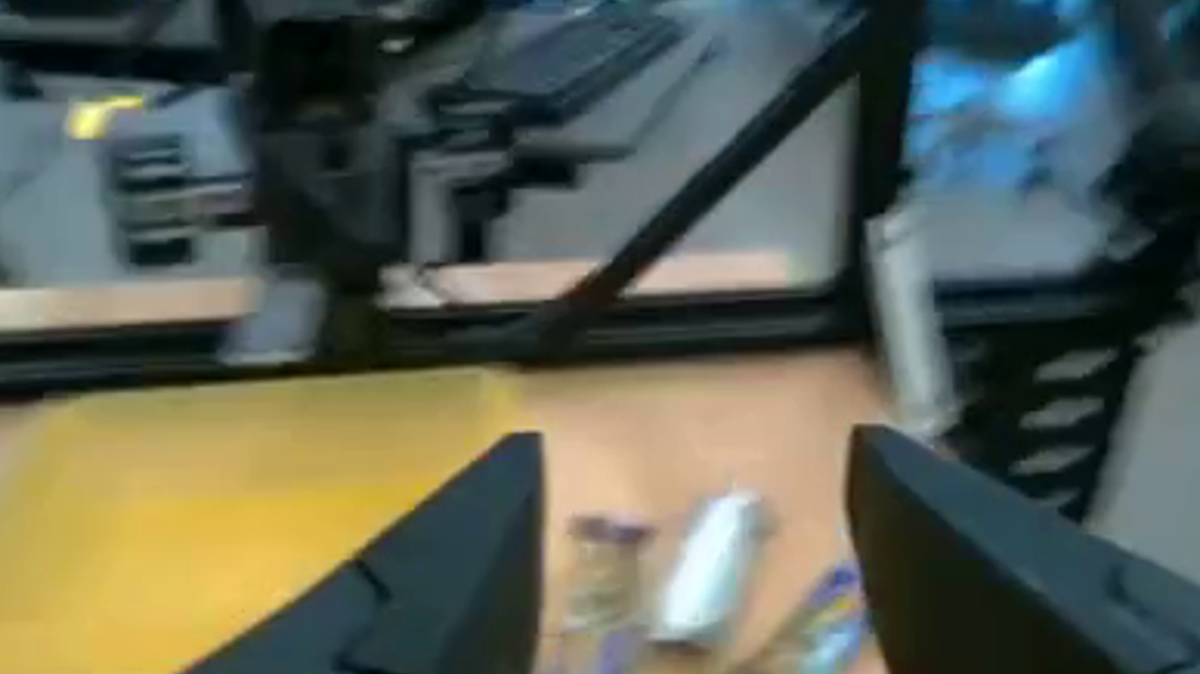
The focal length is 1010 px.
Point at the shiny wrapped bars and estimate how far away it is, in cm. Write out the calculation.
Position in the image: (688, 619)
Opposite edges: (676, 555), (749, 589)
Size in the image = sqrt((749 - 676)^2 + (589 - 555)^2) = 81 px
True size ≈ 4.1 cm
Distance = focal length * true size / size in the image = 1010 * 4.1 / 81 = 51.1 cm
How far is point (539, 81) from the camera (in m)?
1.028
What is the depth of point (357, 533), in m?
0.530
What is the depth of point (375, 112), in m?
0.454
